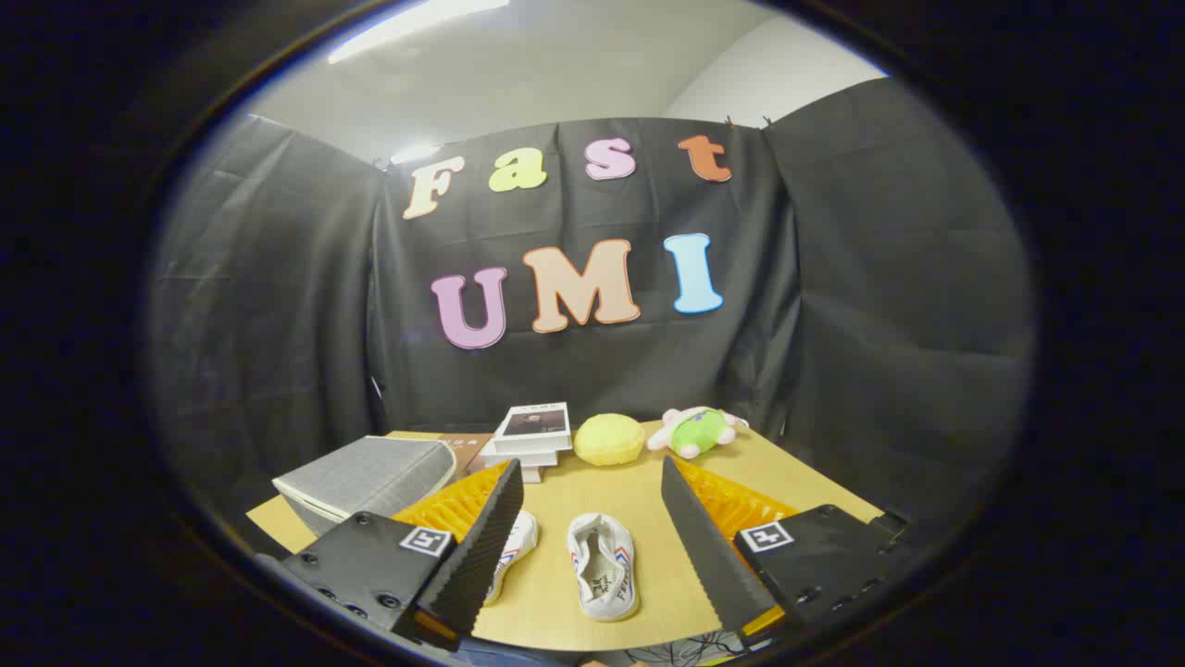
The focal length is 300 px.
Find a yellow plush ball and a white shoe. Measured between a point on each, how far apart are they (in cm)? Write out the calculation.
Yellow plush ball: at (611, 438), depth ≈ 65.4 cm
White shoe: at (598, 540), depth ≈ 34.6 cm
Gap in the image plane ≈ 8.0 cm
Depth gap = 65.4 - 34.6 = 30.8 cm
Straight-line distance = √(gap in the image plane² + depth gap²) = √(8.0² + 30.8²) = 31.8 cm
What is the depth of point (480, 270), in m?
1.09
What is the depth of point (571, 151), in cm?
104.1
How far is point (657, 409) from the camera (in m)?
1.08
